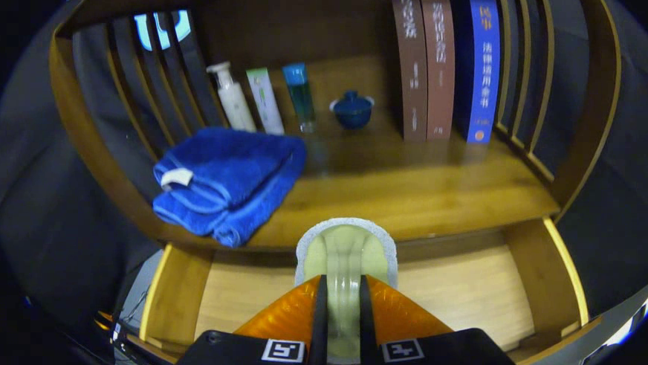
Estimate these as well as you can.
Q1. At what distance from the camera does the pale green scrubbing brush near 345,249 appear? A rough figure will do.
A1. Depth: 0.15 metres.

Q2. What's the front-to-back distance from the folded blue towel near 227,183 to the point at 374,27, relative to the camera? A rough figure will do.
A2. 0.11 metres, approximately.

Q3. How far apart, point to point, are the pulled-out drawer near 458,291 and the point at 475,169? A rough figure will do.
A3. 0.19 metres or so.

